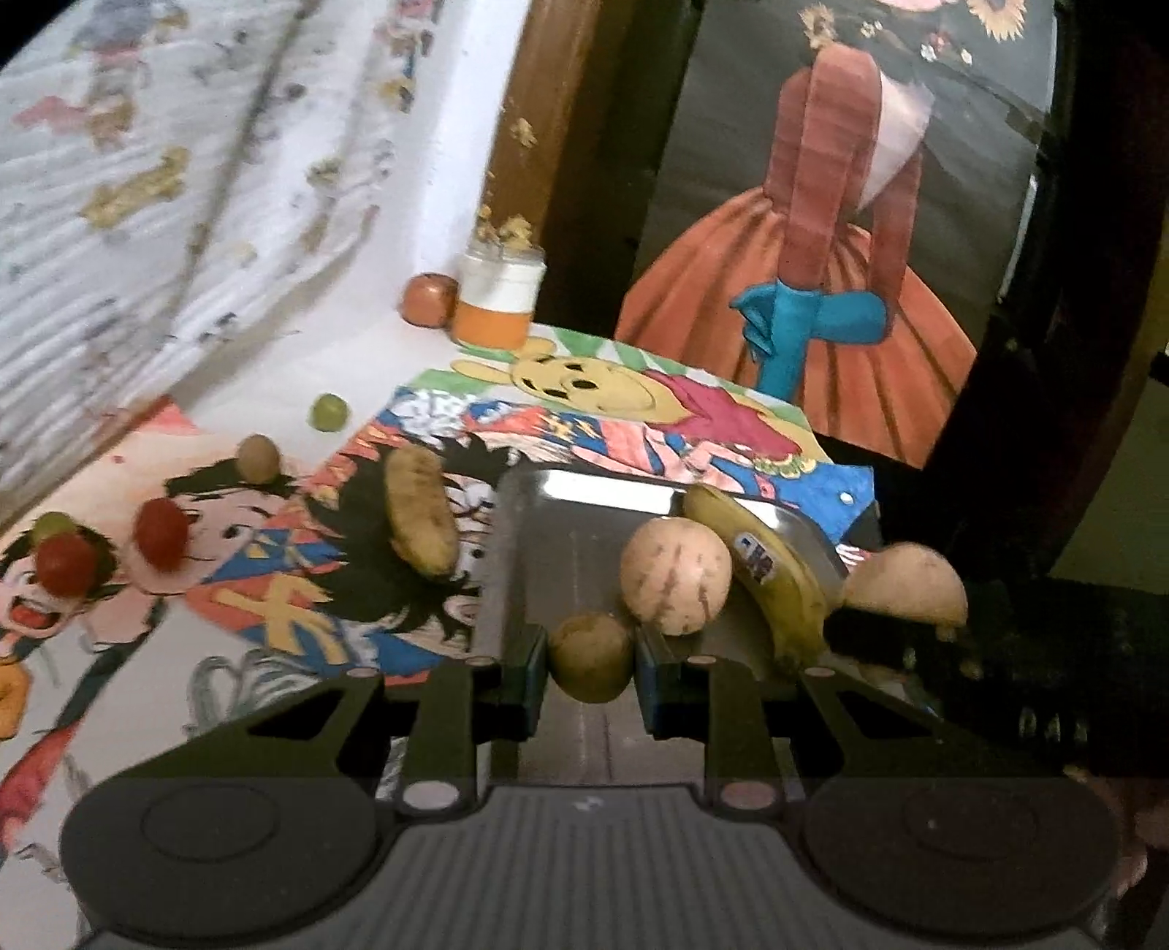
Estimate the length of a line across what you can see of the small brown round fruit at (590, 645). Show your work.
True size ≈ 2.3 cm
Edges: (590, 612), (590, 703)
Apparent size = 703 − 612 = 91 px
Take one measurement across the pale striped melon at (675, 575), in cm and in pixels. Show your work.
True size ≈ 5.2 cm
Edges: (622, 550), (726, 600)
Apparent size = √((726 − 622)² + (600 − 550)²) = 115 px
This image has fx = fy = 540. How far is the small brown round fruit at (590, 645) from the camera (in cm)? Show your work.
Depth = focal length × true size / apparent size = 540 × 2.3 / 91 = 13.6 cm
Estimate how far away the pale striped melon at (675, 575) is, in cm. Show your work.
Depth = focal length × true size / apparent size = 540 × 5.2 / 115 = 24.4 cm
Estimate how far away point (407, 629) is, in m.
0.21
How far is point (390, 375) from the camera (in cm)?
43.1
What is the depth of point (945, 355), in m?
0.76
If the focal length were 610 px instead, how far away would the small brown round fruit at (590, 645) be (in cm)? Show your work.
Depth = focal length × true size / apparent size = 610 × 2.3 / 91 = 15.4 cm
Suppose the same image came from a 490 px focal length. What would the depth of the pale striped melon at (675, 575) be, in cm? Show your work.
Depth = focal length × true size / apparent size = 490 × 5.2 / 115 = 22.2 cm
